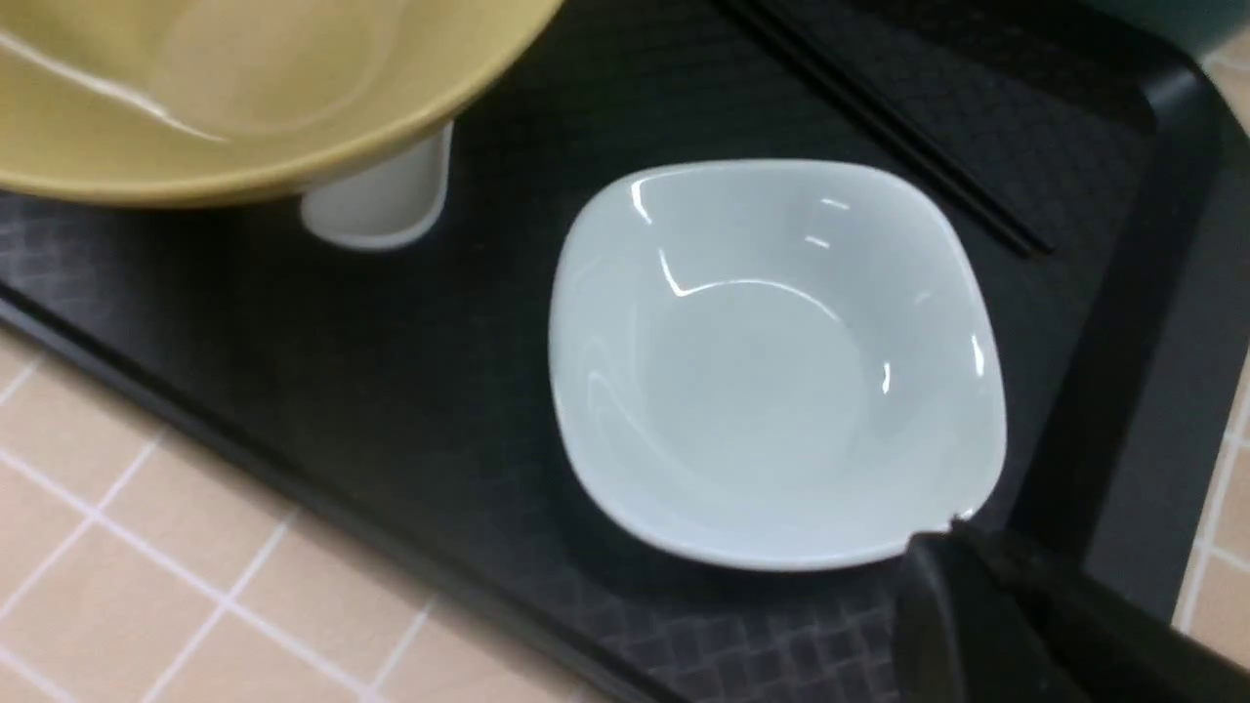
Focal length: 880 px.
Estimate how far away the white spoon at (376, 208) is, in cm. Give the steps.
Actual span ≈ 4.7 cm
Opposite edges: (318, 237), (449, 173)
Apparent span = √((449 − 318)² + (237 − 173)²) = 146 px
Distance from the camera = focal length × actual span ÷ apparent span = 880 × 4.7 ÷ 146 = 28.3 cm
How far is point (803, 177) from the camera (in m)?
0.28
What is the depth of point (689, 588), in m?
0.25
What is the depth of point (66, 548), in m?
0.24
